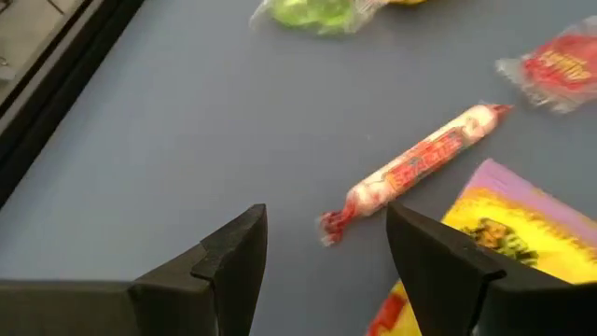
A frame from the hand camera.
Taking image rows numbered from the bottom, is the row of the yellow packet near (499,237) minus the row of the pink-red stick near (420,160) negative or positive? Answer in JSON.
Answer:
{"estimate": "negative"}
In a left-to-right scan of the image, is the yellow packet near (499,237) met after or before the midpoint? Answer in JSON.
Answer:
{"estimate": "after"}
